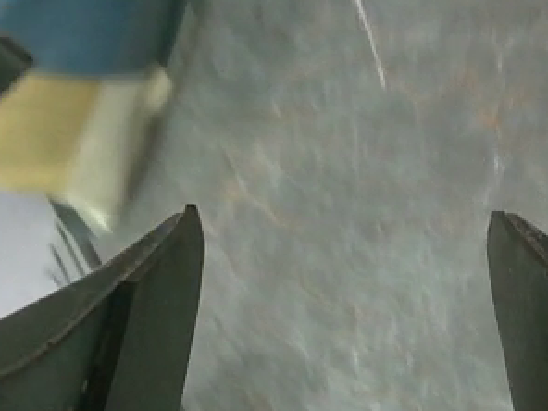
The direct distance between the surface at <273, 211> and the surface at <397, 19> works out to 0.15 m.
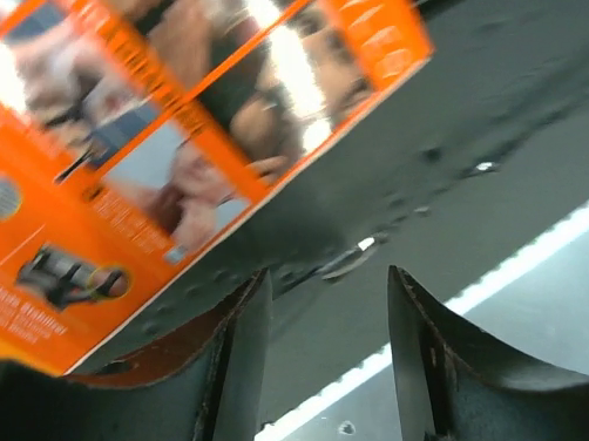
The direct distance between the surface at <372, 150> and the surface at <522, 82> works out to 0.07 m.
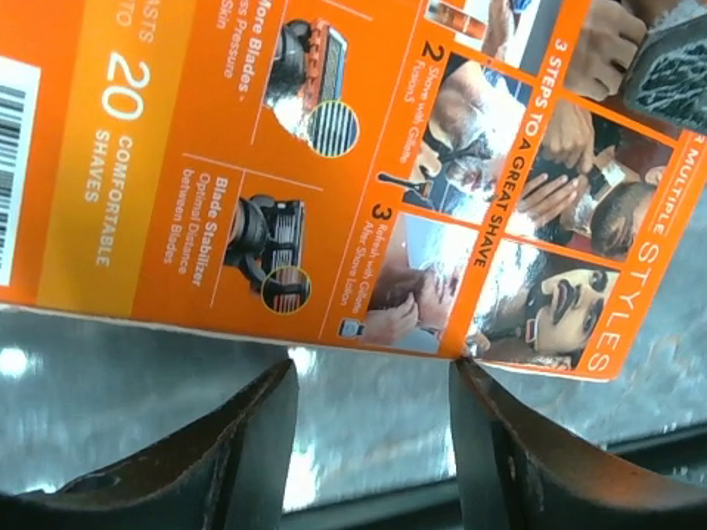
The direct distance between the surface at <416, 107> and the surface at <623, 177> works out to 0.06 m.
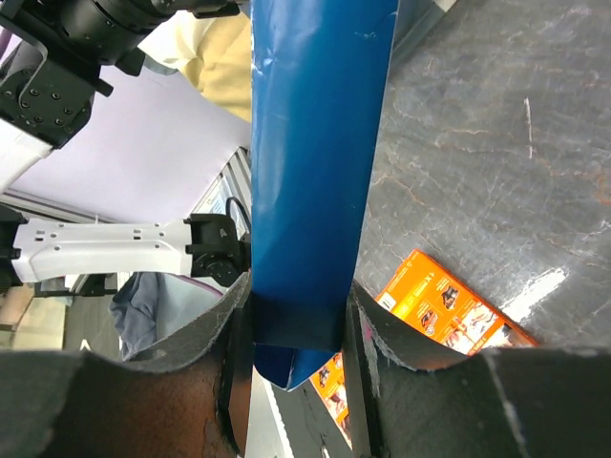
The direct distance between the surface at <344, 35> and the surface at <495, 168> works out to 0.37 m.
